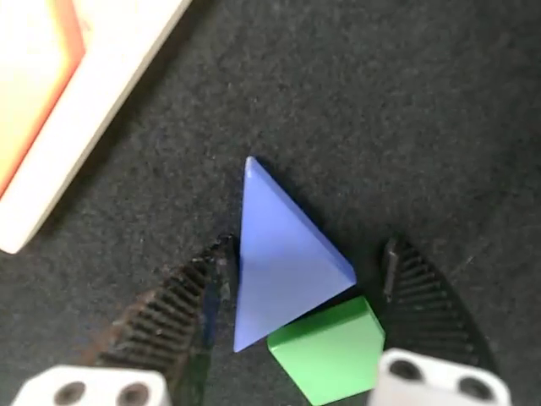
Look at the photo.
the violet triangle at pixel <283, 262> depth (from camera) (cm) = 11.1
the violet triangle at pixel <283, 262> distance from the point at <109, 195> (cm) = 5.5
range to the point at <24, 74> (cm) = 8.8
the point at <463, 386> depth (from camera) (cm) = 7.1
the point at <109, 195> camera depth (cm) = 11.3
